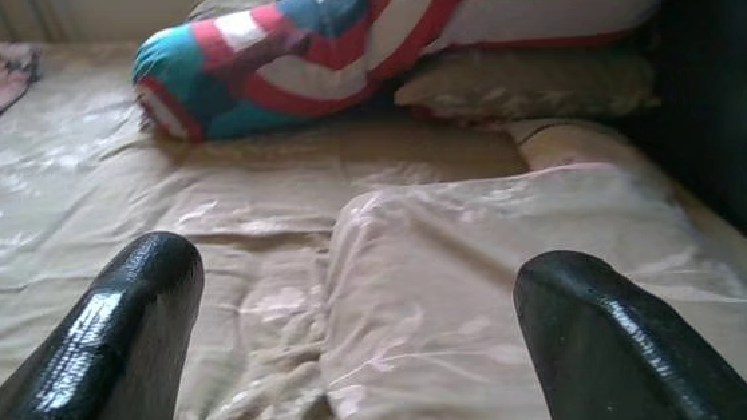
Input: How long is the pillow near x=474, y=86 at its longest point?
A. 26 centimeters
B. 40 centimeters
C. 61 centimeters
Output: B.
Input: What is the depth value of the pillow near x=474, y=86?
A. 157 centimeters
B. 287 centimeters
C. 86 centimeters
Output: C.
Input: Across, is the pillow near x=474, y=86 bigger than 20 centimeters?
A. Yes
B. No
Output: B.
